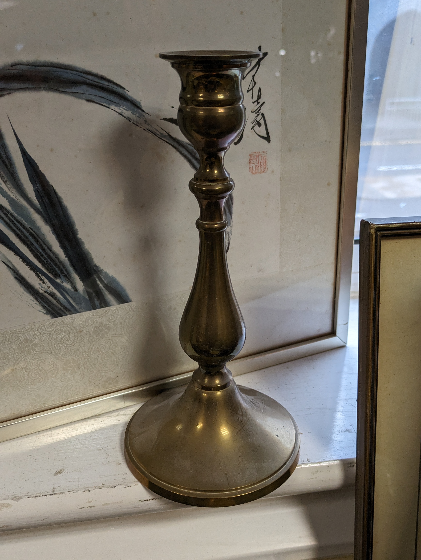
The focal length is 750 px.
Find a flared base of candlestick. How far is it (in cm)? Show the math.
Location: (212, 445)
Endpoints: (124, 445), (299, 445)
Apparent size = 299 − 124 = 175 px
Actual size ≈ 10.5 cm
Distance from the camera = focal length × actual size ÷ apparent size = 750 × 10.5 ÷ 175 = 45.0 cm
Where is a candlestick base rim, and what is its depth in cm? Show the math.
Location: (220, 493)
Endpoints: (126, 456), (297, 453)
Apparent size = √((297 − 126)² + (456 − 453)²) = 171 px
Actual size ≈ 10.1 cm
Distance from the camera = focal length × actual size ÷ apparent size = 750 × 10.1 ÷ 171 = 44.3 cm
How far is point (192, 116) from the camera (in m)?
0.387
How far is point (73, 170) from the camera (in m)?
0.444
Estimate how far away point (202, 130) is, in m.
0.389
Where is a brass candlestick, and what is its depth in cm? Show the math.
Location: (212, 330)
Endpoints: (212, 51), (212, 504)
Apparent size = 504 − 51 = 453 px
Actual size ≈ 26.5 cm
Distance from the camera = focal length × actual size ÷ apparent size = 750 × 26.5 ÷ 453 = 43.9 cm
